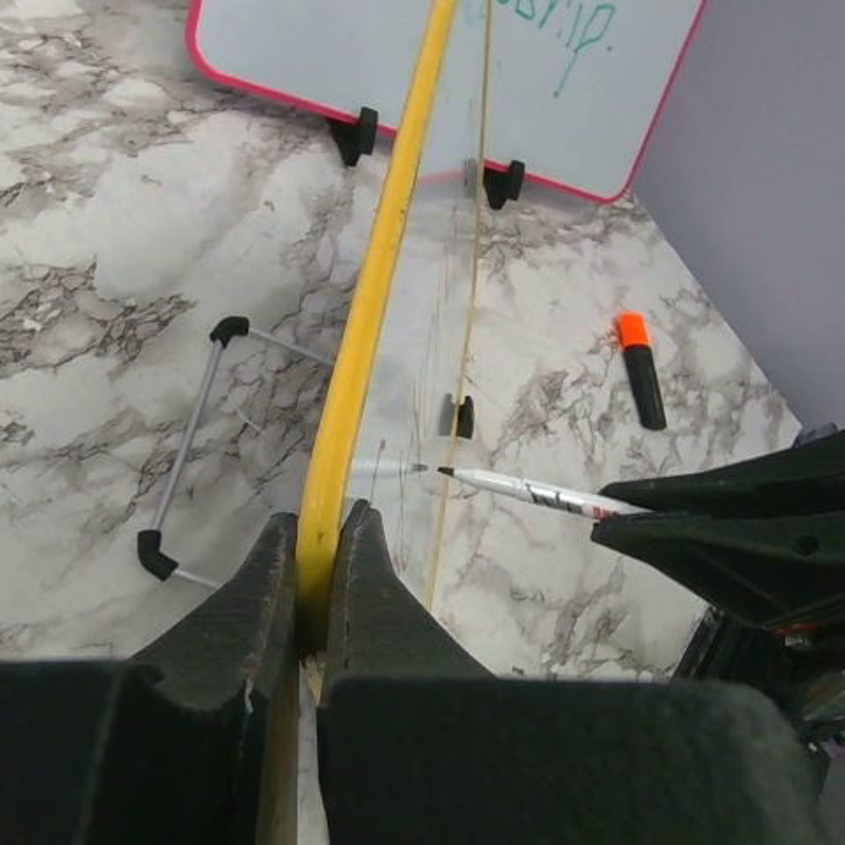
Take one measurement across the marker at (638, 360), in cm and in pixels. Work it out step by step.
Real size ~ 10.9 cm
Edge pixels: (627, 311), (654, 430)
Size in the image = sqrt((654 - 627)**2 + (430 - 311)**2) = 122 px
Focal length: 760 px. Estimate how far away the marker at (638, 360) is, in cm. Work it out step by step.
Distance from the camera = focal length * real size / size in the image = 760 * 10.9 / 122 = 67.9 cm
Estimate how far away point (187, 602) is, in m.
0.358
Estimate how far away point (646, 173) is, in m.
0.809
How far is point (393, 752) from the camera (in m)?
0.032
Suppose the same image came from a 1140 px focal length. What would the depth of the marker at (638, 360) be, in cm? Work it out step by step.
Distance from the camera = focal length * real size / size in the image = 1140 * 10.9 / 122 = 101.9 cm
